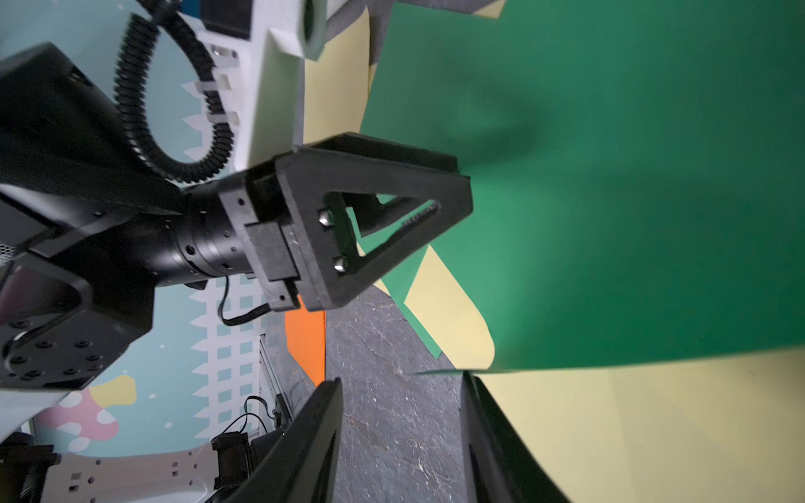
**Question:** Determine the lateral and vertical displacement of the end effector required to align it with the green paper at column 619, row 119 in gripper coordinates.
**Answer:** Right 9.1 centimeters, up 7.9 centimeters

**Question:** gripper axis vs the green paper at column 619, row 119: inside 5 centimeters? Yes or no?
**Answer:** No

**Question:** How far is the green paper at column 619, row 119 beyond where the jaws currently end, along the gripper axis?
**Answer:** 6.3 centimeters

